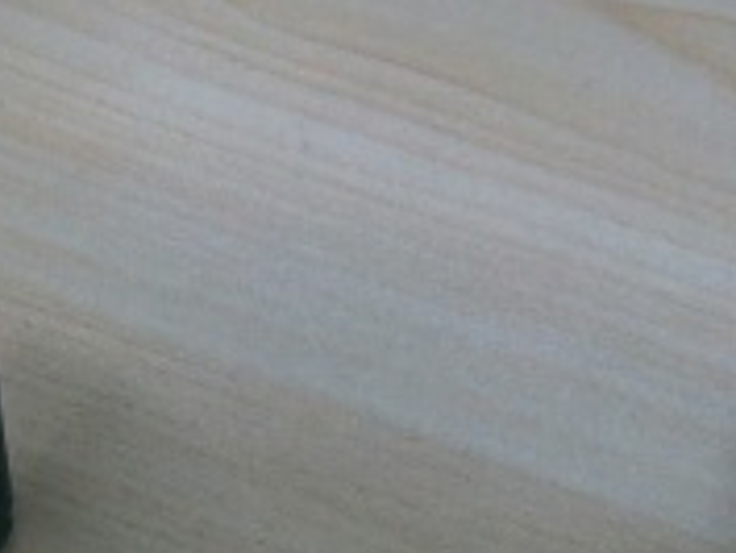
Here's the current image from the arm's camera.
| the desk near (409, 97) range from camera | 12 cm |
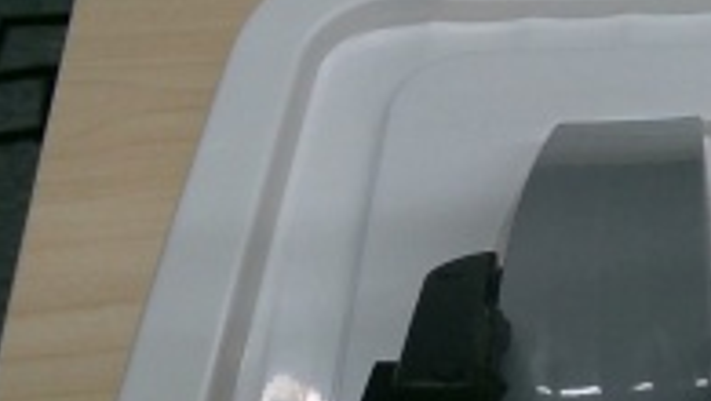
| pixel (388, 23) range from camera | 23 cm |
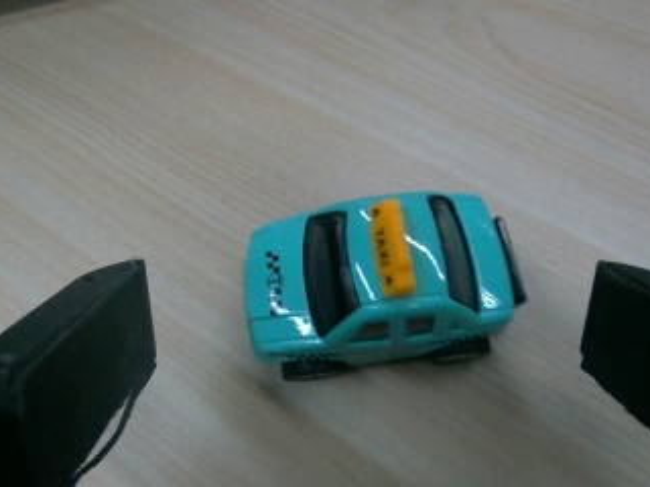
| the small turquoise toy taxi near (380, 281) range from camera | 9 cm |
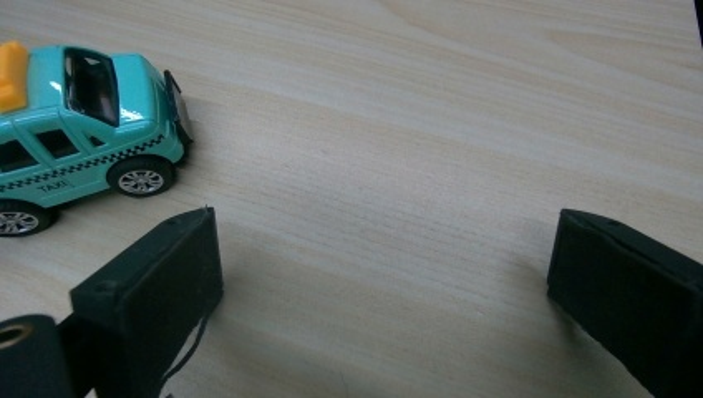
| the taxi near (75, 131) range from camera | 9 cm |
